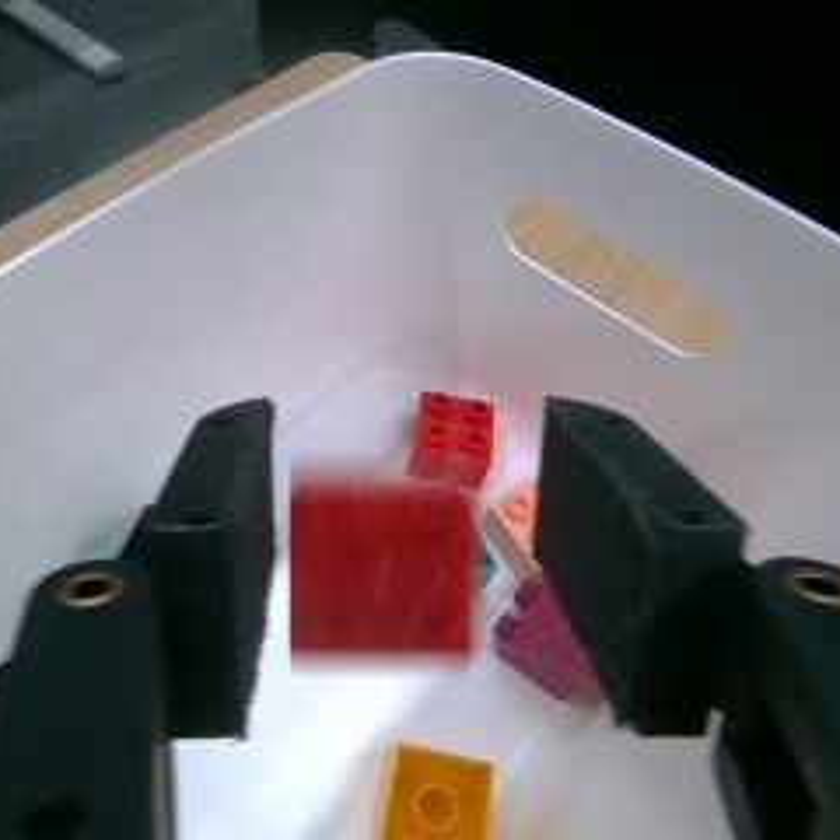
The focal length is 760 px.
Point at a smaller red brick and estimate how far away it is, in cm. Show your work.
Pixel: (449, 432)
Endpoints: (413, 432), (492, 447)
Apparent size = √((492 - 413)² + (447 - 432)²) = 80 px
Actual size ≈ 3.2 cm
Distance = focal length × actual size / apparent size = 760 × 3.2 / 80 = 30.4 cm
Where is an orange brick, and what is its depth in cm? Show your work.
Pixel: (435, 792)
Endpoints: (386, 791), (491, 791)
Apparent size = 491 - 386 = 105 px
Actual size ≈ 3.2 cm
Distance = focal length × actual size / apparent size = 760 × 3.2 / 105 = 23.2 cm
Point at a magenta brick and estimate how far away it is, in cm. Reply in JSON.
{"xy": [544, 635], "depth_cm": 25.7}
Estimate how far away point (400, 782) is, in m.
0.23
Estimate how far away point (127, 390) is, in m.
0.23
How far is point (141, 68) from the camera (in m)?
1.61
